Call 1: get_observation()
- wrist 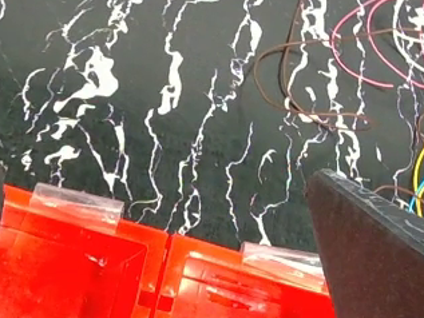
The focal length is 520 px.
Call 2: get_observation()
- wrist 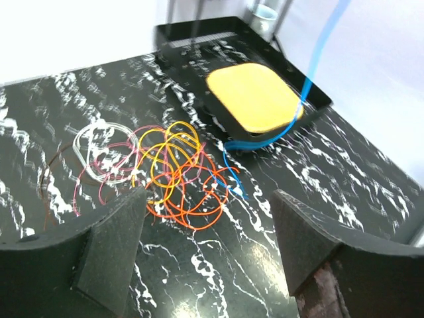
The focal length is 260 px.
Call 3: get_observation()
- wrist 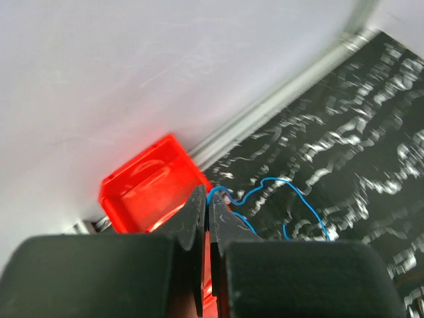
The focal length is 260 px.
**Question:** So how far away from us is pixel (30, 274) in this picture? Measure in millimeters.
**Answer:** 30 mm.

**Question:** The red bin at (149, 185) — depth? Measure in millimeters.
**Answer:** 499 mm.

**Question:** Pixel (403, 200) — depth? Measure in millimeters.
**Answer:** 451 mm.

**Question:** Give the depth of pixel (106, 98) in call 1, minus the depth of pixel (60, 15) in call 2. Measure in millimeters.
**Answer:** -128 mm.

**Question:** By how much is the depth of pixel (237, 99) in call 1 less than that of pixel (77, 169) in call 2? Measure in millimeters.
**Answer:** 64 mm.

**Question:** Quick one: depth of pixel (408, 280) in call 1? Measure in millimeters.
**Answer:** 100 mm.

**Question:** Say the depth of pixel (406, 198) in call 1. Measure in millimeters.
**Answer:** 411 mm.

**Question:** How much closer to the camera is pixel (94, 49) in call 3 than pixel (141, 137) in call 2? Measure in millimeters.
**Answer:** 286 mm.

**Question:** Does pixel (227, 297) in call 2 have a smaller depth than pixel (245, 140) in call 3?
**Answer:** Yes.

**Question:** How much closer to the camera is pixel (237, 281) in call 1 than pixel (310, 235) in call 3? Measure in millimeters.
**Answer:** 130 mm.

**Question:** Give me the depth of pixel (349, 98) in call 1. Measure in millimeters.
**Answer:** 423 mm.

